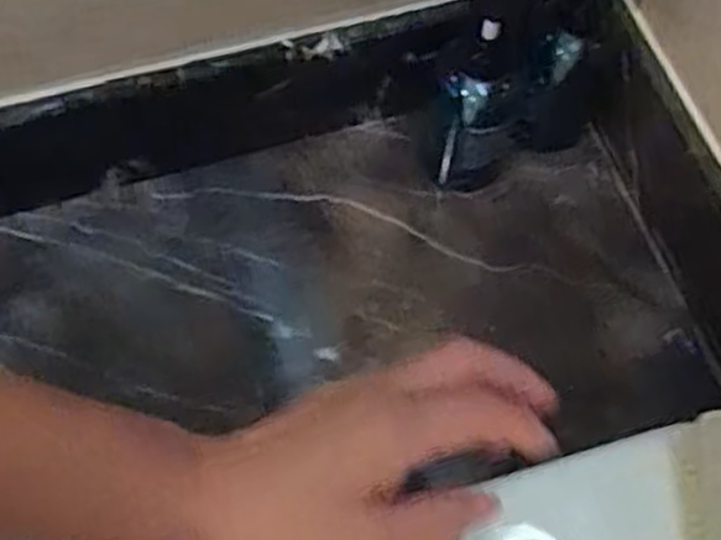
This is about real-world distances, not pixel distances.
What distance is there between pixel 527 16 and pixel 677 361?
249 millimetres

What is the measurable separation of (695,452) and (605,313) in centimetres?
18.6

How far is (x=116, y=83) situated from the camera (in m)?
0.576

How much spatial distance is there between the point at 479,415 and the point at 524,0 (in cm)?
30.3

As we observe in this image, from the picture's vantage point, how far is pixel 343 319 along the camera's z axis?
2.025 ft

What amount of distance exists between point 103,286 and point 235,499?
330mm

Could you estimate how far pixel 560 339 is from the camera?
0.622m

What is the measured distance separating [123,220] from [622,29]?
1.196 ft

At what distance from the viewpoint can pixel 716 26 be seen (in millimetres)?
568

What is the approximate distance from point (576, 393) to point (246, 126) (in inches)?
11.56

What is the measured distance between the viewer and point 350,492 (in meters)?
0.341

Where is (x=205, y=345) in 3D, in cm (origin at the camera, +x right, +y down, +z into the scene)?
(-10.2, 5.0, 60.7)

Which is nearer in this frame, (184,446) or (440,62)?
(184,446)

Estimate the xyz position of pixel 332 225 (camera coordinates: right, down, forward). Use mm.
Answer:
(-20, -31, 645)

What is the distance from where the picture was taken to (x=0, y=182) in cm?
60.7

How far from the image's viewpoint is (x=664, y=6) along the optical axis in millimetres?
588

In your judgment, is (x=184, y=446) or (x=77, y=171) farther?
(x=77, y=171)

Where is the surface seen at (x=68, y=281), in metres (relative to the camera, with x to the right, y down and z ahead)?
(-0.199, 0.008, 0.627)

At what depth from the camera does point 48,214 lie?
0.641 m

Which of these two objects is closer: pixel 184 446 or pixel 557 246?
pixel 184 446

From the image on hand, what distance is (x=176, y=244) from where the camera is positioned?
2.076 ft
